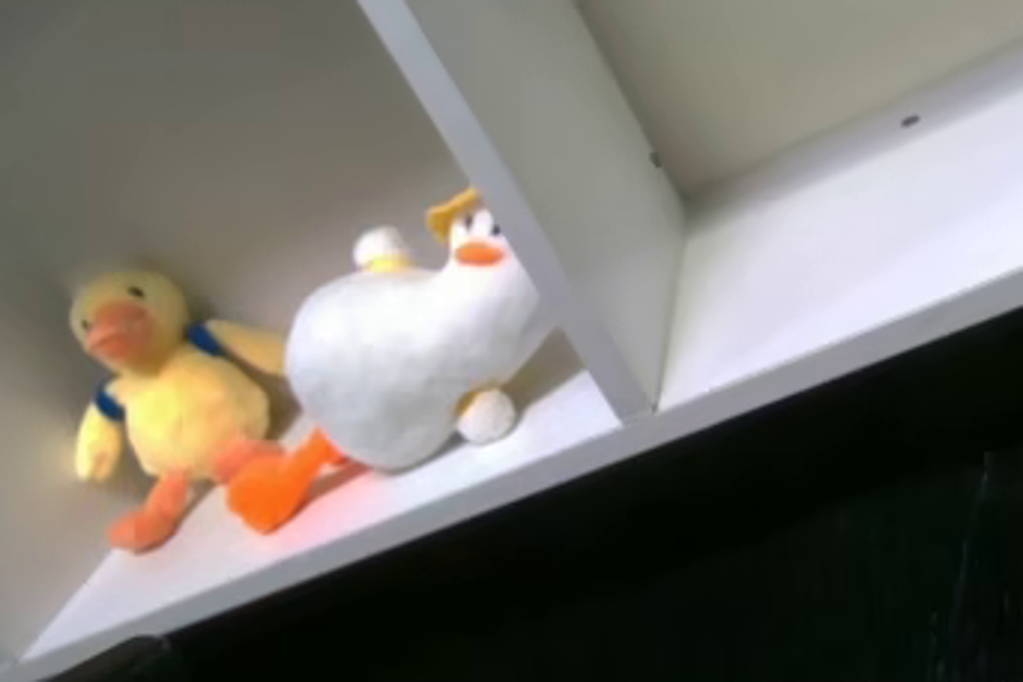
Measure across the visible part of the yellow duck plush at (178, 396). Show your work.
Physical span ≈ 11.5 cm
Edges: (174, 284), (183, 514)
Apparent span = √((183 − 174)² + (514 − 284)²) = 230 px
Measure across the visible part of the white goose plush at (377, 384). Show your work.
Physical span ≈ 7.5 cm
Edges: (334, 283), (411, 465)
Apparent span = √((411 − 334)² + (465 − 283)²) = 198 px
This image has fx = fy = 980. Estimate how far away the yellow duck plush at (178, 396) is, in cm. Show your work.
Distance from the camera = focal length × physical span / apparent span = 980 × 11.5 / 230 = 49.0 cm
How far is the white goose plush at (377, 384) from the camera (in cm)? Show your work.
Distance from the camera = focal length × physical span / apparent span = 980 × 7.5 / 198 = 37.1 cm
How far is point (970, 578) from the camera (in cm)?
32.1
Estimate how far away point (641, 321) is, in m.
0.351
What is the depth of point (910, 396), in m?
0.419
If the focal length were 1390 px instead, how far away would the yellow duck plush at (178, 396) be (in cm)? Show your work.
Distance from the camera = focal length × physical span / apparent span = 1390 × 11.5 / 230 = 69.5 cm
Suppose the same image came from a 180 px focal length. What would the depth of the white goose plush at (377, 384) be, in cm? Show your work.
Distance from the camera = focal length × physical span / apparent span = 180 × 7.5 / 198 = 6.8 cm
